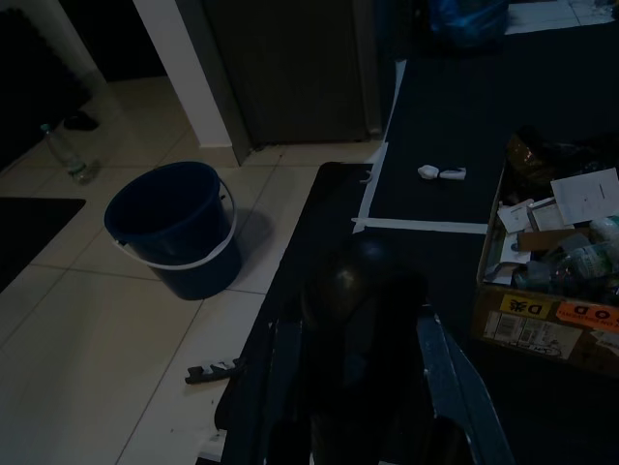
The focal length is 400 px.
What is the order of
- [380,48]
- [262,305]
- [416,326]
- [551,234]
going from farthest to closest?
[380,48] → [262,305] → [551,234] → [416,326]

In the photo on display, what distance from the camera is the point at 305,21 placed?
1.003 m

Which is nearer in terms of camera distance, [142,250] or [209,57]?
[142,250]

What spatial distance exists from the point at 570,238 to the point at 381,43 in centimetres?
74.6

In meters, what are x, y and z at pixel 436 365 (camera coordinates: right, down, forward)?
(0.023, 0.024, 0.070)

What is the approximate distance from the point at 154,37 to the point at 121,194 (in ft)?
1.501

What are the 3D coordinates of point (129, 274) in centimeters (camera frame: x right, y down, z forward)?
(-47.9, 10.6, 103.4)

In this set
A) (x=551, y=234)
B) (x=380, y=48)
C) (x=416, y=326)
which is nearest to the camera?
(x=416, y=326)

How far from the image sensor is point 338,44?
1.028m

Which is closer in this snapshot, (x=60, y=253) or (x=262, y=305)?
(x=262, y=305)

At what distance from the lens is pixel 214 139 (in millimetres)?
1246

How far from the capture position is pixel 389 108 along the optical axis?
129.8 cm

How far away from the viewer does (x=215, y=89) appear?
44.38 inches

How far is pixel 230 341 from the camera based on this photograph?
832 millimetres

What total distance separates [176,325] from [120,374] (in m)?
0.147

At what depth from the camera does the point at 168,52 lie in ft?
3.454

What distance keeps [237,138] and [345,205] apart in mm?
464

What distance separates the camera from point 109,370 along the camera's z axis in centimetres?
84.3

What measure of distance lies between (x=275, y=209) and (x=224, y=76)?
1.440 feet

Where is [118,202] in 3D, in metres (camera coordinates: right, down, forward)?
(-0.426, -0.072, 0.868)

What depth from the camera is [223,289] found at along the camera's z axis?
0.934 metres

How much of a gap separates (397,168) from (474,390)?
1083mm

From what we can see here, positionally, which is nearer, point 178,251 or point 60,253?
point 178,251
